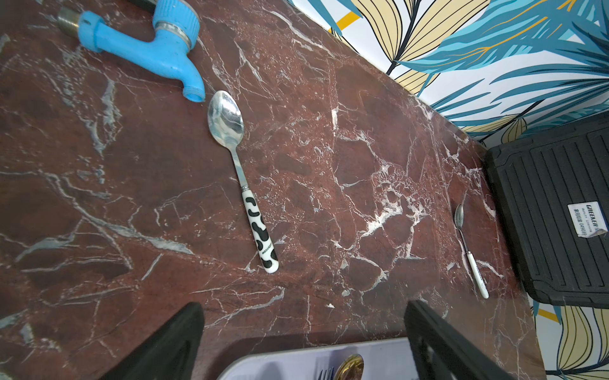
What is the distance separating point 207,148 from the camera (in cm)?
22.0

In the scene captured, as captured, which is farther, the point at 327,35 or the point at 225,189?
the point at 327,35

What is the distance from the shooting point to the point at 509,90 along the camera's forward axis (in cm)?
50.4

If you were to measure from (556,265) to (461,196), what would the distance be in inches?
9.81

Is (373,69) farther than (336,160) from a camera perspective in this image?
Yes

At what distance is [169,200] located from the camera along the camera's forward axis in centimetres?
19.2

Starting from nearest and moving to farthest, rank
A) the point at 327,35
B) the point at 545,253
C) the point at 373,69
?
the point at 327,35 < the point at 373,69 < the point at 545,253

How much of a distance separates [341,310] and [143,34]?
13.88 inches

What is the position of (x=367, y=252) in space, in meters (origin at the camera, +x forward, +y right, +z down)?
(0.300, 0.089, 0.083)

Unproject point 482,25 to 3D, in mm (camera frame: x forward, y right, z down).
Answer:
(384, 322, -277)

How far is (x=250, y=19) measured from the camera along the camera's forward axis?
29.0 centimetres

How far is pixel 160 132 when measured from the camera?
7.90 inches

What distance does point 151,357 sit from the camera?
0.065 m

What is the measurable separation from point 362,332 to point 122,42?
1.227 ft

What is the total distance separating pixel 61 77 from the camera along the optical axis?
0.568 ft

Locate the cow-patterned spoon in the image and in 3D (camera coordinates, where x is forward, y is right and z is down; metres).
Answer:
(260, 226), at (0.216, -0.043, 0.036)

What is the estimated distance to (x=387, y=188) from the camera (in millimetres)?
357

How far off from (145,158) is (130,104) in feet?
0.163
